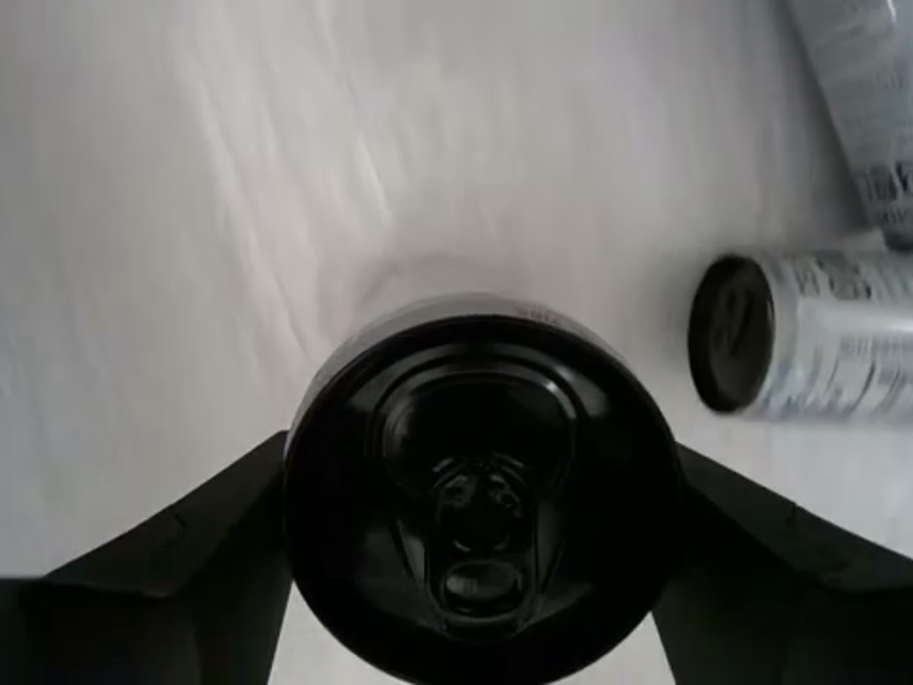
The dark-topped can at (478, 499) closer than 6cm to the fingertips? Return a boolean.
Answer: true
